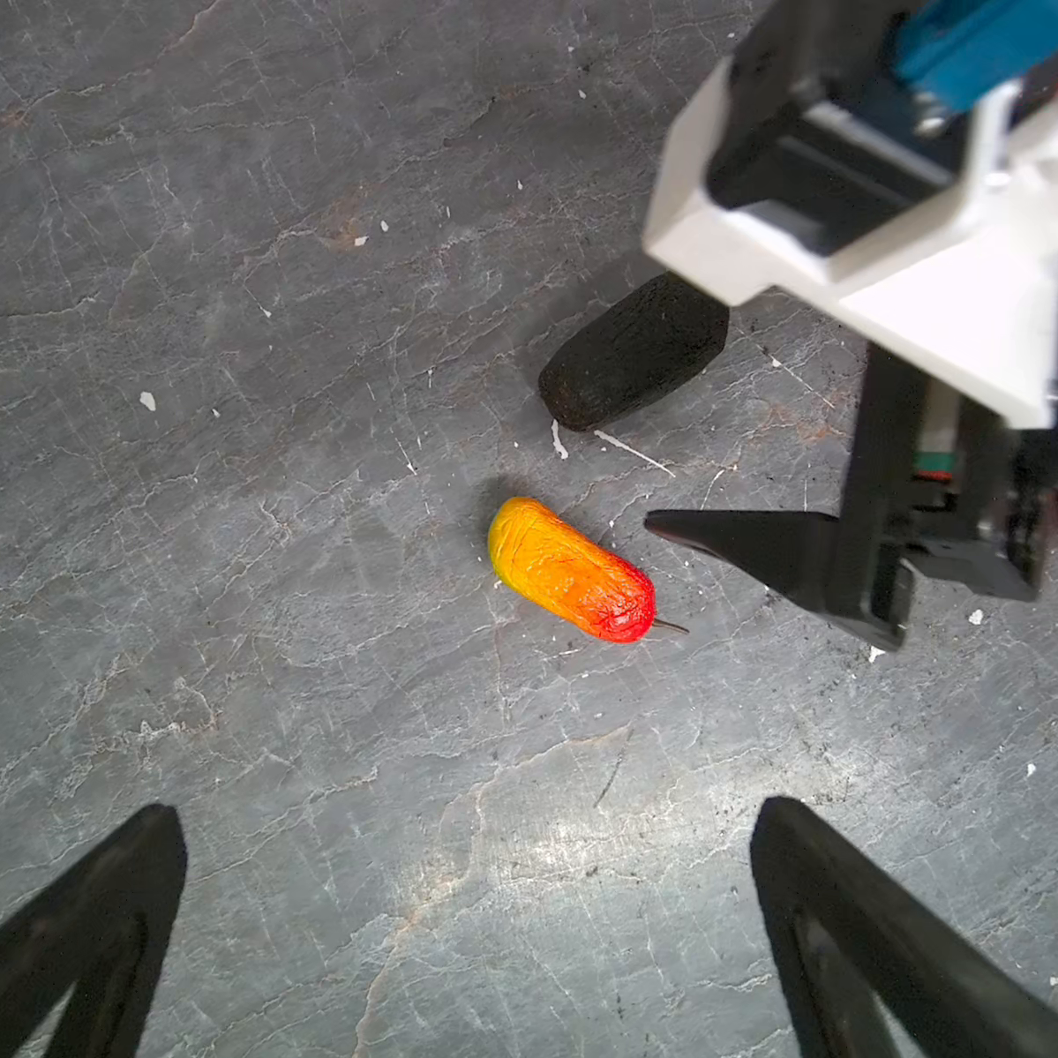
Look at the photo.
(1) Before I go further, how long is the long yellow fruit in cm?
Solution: 8.3
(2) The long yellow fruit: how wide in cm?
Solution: 3.5
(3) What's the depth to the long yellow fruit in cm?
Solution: 26.6
